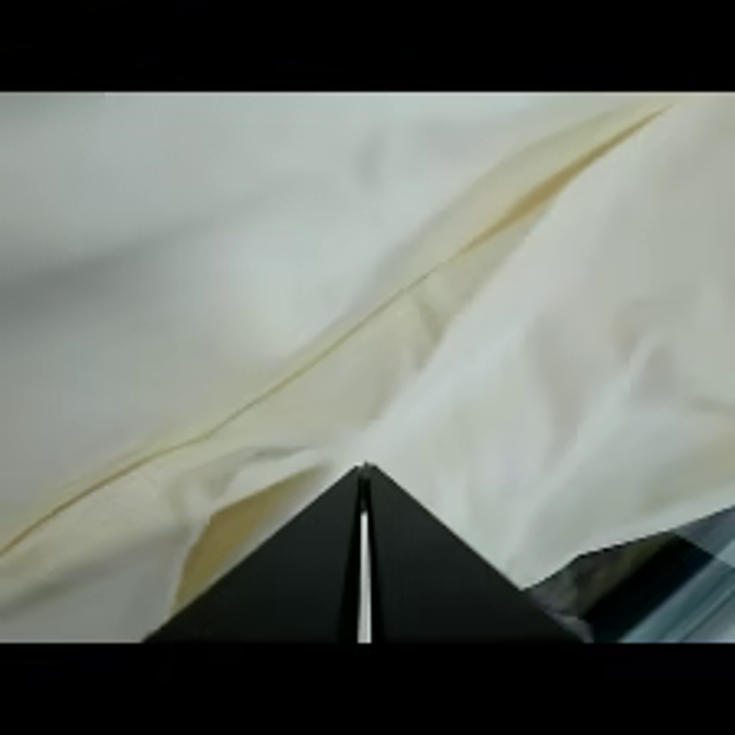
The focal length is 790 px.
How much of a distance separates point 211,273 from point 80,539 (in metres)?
0.070

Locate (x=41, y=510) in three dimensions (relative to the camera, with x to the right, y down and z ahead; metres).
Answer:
(-0.069, 0.030, 0.180)

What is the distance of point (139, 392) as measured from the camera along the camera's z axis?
184mm

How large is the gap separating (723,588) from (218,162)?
0.350 metres

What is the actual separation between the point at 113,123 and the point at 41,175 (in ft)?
0.059

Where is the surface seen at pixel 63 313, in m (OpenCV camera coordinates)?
(-0.060, -0.014, 0.168)

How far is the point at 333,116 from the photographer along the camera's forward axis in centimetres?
18.7

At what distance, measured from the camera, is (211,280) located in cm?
18.5

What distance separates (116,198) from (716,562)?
0.344 metres

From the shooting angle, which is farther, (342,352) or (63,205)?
(342,352)

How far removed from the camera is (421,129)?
20.2 centimetres

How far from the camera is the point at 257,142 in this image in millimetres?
179

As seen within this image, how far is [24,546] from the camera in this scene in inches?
7.10

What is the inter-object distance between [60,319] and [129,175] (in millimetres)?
34

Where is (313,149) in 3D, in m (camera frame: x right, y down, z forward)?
(-0.007, -0.055, 0.187)

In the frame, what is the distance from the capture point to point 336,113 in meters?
0.187

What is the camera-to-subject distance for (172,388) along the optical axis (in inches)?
7.41

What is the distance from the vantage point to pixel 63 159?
6.18 inches

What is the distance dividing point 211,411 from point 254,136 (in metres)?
0.067
